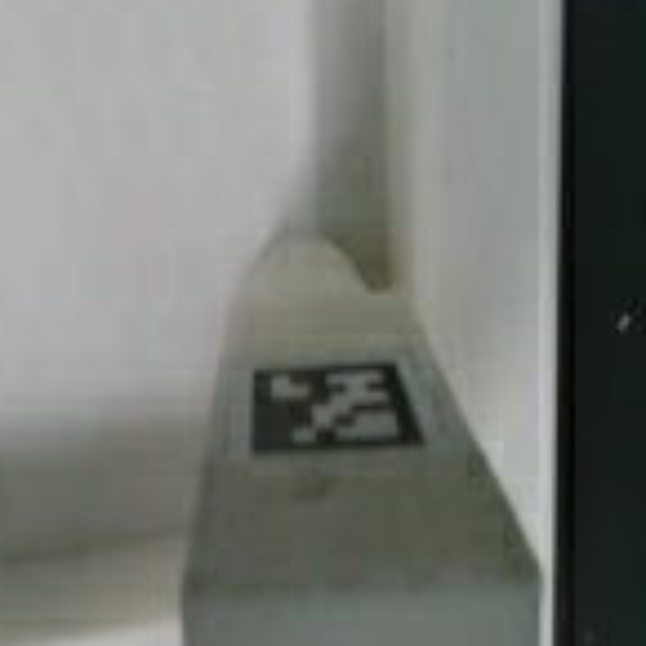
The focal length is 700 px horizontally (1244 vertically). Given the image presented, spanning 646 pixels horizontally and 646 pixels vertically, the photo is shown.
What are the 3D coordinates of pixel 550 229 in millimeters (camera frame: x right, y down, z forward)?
(41, -9, 129)

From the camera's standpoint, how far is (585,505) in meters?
0.17

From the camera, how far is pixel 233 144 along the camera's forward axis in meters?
0.14

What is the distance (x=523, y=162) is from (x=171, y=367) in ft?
0.24

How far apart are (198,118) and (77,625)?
2.39 inches

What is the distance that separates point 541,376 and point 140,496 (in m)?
0.08

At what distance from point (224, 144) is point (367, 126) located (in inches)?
1.17

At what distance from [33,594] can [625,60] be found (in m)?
0.14

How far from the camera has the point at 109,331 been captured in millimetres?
146

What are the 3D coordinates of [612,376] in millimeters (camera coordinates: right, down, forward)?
(66, 7, 164)

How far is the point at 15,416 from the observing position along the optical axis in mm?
145

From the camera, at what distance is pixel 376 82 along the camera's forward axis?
0.15 metres

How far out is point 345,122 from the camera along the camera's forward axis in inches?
5.79

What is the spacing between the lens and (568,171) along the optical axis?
0.16 metres

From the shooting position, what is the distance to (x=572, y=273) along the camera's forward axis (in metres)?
0.16

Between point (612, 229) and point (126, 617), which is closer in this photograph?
point (126, 617)

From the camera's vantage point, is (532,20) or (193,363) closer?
(532,20)

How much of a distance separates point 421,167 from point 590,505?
0.240ft

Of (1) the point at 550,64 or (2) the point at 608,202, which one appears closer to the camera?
(1) the point at 550,64

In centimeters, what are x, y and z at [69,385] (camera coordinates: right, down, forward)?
(-5.3, 0.7, 14.6)

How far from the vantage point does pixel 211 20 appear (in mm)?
142
